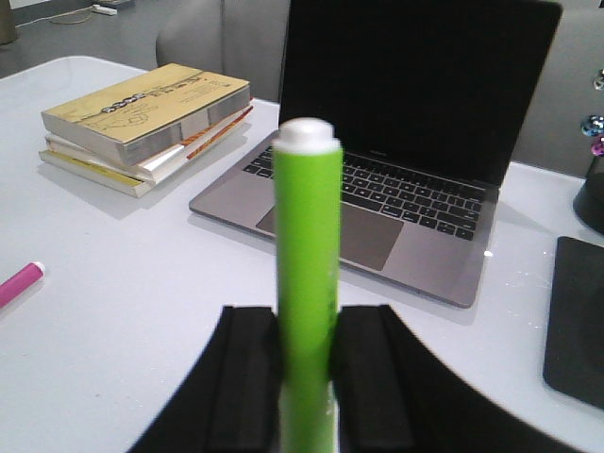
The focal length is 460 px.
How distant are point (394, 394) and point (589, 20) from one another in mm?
828

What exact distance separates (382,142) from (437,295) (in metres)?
0.243

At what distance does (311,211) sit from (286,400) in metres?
0.049

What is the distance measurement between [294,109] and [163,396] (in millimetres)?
408

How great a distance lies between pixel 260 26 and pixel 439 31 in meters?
0.557

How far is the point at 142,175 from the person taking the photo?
518mm

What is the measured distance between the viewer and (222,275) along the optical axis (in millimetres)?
433

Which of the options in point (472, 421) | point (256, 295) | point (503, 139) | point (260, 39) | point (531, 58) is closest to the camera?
point (472, 421)

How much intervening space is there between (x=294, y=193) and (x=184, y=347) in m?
0.310

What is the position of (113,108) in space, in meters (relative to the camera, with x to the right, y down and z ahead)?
(-0.220, -0.127, 0.554)

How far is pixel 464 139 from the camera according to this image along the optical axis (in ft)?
1.803

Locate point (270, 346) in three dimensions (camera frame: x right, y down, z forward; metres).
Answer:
(-0.006, 0.027, 0.097)

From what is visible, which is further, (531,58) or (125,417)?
(531,58)

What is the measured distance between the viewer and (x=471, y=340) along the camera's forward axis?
0.389 meters

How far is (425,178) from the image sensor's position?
1.860ft

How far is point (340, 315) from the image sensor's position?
0.361 feet

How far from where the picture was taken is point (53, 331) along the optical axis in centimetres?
37.5

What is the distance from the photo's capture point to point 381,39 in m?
0.543

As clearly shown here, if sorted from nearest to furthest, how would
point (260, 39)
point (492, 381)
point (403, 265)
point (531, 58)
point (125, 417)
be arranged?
point (125, 417) → point (492, 381) → point (403, 265) → point (531, 58) → point (260, 39)

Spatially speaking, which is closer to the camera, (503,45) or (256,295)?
(256,295)

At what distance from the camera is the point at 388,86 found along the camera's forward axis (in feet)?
1.842

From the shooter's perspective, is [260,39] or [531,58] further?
[260,39]

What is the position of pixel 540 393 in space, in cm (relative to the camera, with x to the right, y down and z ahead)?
(18.2, 13.4, 35.3)
